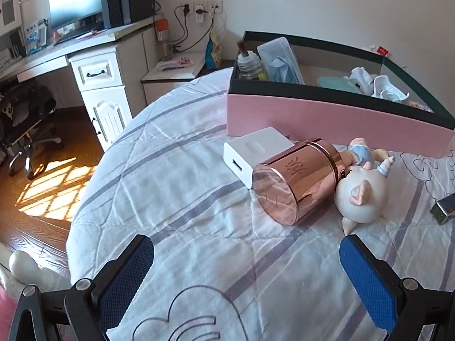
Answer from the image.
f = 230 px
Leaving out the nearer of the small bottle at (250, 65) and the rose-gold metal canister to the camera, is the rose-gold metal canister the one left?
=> no
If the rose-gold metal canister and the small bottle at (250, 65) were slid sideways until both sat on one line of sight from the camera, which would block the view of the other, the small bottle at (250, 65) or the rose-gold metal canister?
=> the rose-gold metal canister
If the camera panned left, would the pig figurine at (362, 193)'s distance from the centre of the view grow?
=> yes
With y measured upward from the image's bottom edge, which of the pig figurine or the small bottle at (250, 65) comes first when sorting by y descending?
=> the small bottle
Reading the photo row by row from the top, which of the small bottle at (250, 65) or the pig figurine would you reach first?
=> the small bottle
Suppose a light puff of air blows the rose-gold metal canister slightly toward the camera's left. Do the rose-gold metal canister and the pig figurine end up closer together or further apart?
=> further apart
